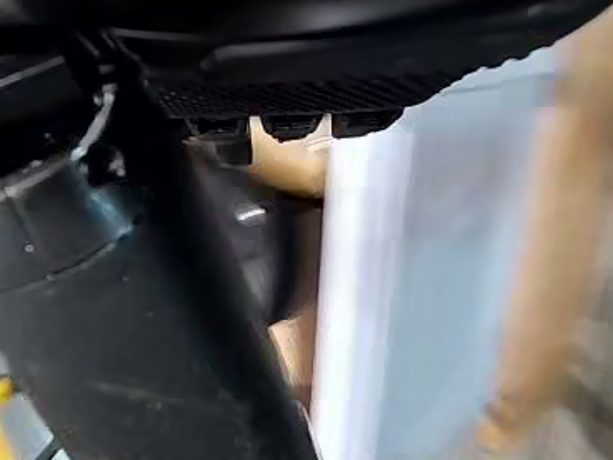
Pixel <265, 427> has a depth from the camera of 81mm.
The Euclidean distance from pixel <368, 339> to pixel <265, 427> measures 235mm.
Between pixel <229, 347> and pixel <368, 339>, the one lying at greater depth is pixel <368, 339>.
The range from the camera to pixel <537, 449> is 735mm.
The picture puts pixel <217, 447> at a depth of 76mm.
The distance between the lens and pixel <245, 377> is 76mm.
